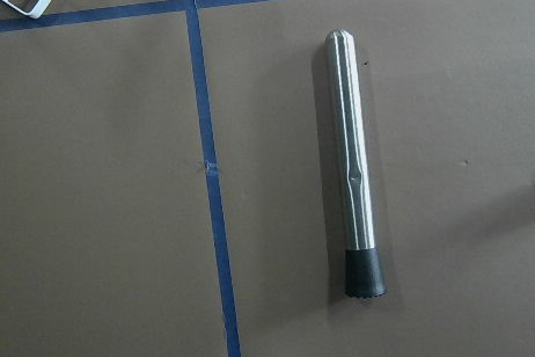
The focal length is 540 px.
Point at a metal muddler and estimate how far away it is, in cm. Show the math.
Pixel: (364, 277)
Edge pixels: (344, 31), (366, 296)
Size in the image = sqrt((366 - 344)**2 + (296 - 31)**2) = 266 px
True size ~ 20.5 cm
Depth = focal length * true size / size in the image = 540 * 20.5 / 266 = 41.6 cm
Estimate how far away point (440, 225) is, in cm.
43.8
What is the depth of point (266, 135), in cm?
43.5
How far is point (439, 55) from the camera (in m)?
0.449
